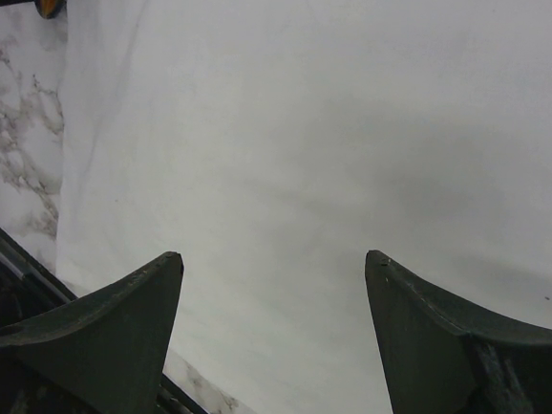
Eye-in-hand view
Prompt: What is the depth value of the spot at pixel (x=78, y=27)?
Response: Close to 36.1 cm.

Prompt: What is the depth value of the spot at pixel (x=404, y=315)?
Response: Close to 9.9 cm.

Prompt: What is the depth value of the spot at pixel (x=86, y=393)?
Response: Close to 8.0 cm.

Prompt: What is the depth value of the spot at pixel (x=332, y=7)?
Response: Close to 21.5 cm.

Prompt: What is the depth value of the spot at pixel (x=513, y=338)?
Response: Close to 6.0 cm.

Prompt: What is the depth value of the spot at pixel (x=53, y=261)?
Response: Close to 44.9 cm.

